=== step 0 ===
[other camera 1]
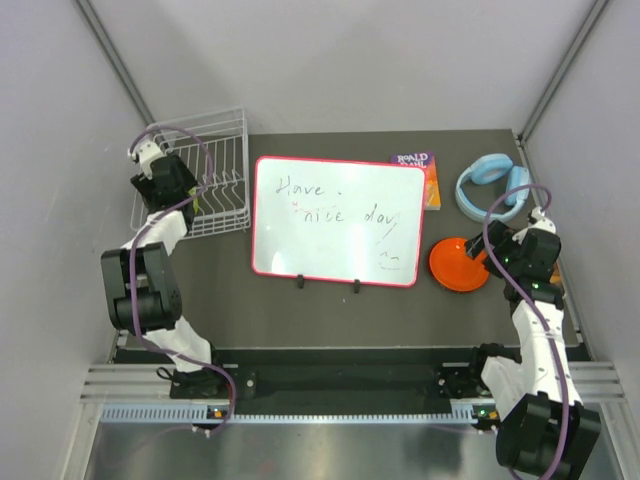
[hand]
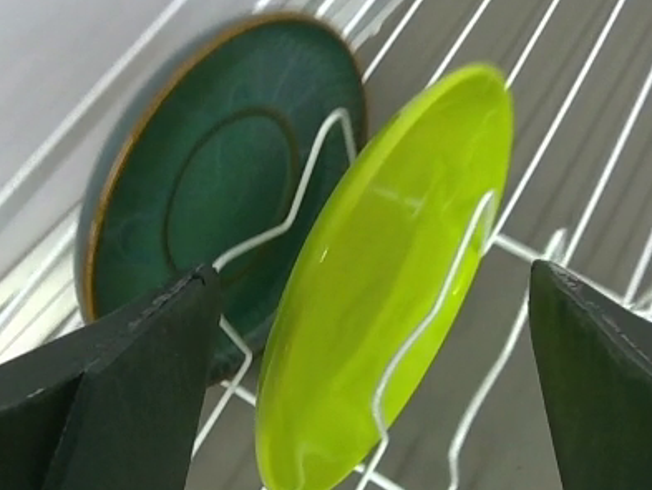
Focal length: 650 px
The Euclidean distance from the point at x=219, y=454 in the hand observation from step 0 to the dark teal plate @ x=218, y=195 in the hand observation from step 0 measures 11.0 cm.
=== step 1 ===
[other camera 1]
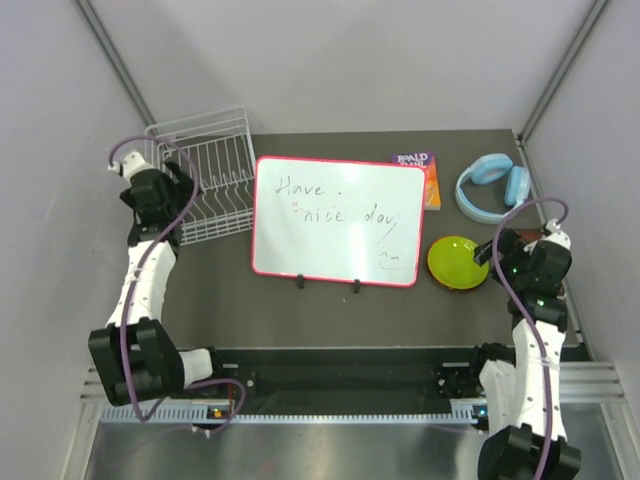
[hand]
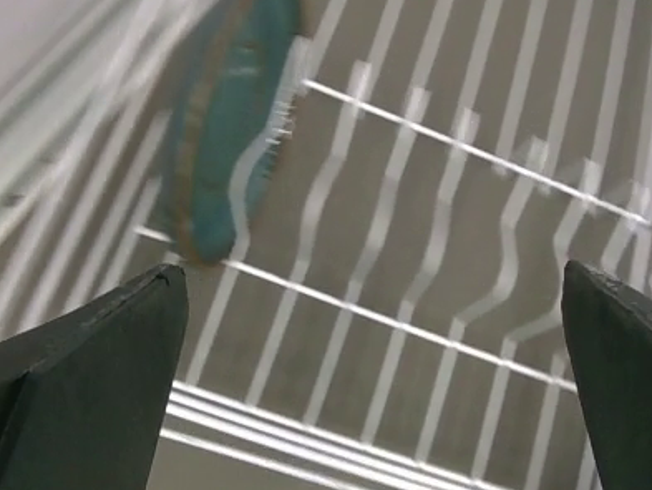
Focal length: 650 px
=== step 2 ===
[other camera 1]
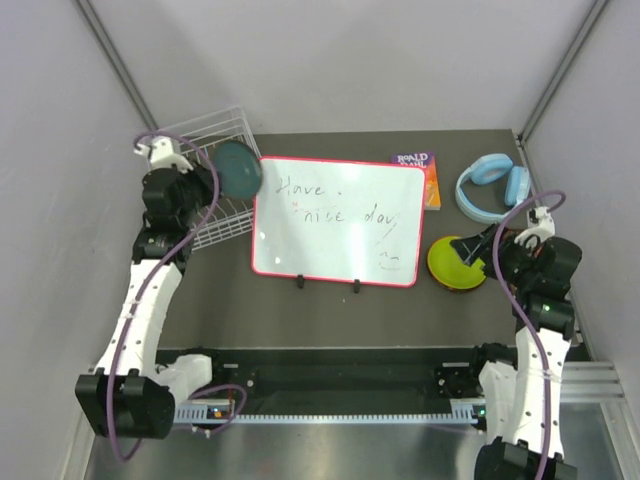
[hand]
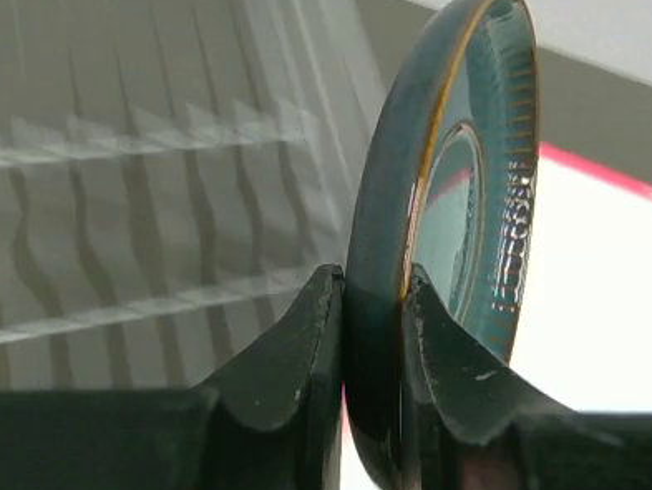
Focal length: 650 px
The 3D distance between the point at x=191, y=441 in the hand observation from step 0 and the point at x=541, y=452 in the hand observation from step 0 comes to 18.2 cm.
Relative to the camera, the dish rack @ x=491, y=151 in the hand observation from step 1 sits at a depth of 38.5 cm.
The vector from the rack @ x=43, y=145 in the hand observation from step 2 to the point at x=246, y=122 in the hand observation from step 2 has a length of 13.7 cm.
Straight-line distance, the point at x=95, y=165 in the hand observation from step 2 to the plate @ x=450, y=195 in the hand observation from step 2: 30.9 cm.
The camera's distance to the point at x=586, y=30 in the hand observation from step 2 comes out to 62.4 cm.
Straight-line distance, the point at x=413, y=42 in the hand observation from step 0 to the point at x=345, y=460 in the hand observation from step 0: 20.1 cm.
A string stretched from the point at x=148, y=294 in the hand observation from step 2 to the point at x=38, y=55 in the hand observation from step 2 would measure 18.5 cm.
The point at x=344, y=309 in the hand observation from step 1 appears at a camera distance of 34.7 cm.
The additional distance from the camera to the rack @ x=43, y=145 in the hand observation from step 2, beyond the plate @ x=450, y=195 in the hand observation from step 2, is 23.6 cm.
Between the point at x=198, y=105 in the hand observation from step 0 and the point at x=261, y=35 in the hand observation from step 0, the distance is 3.0 cm.
